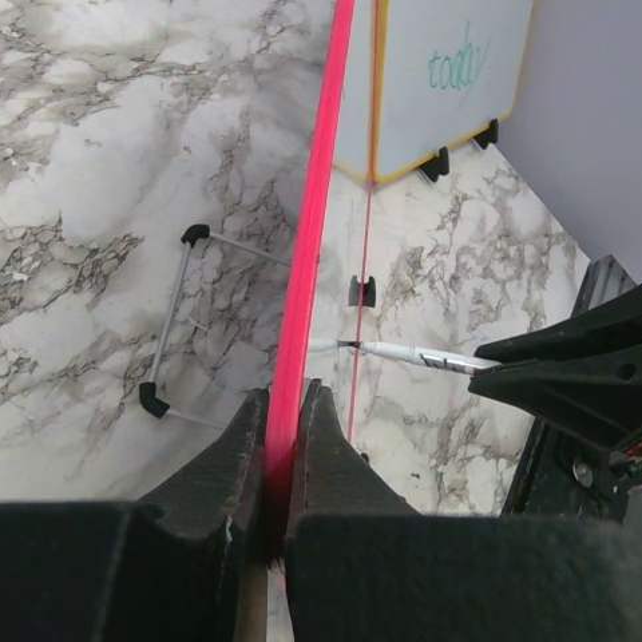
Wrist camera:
The Euclidean distance from the gripper fingertips to the marker at [424, 357] is 7.0 in.
Distance from the fingertips to the pink strip at [310, 226]: 1.8 in.
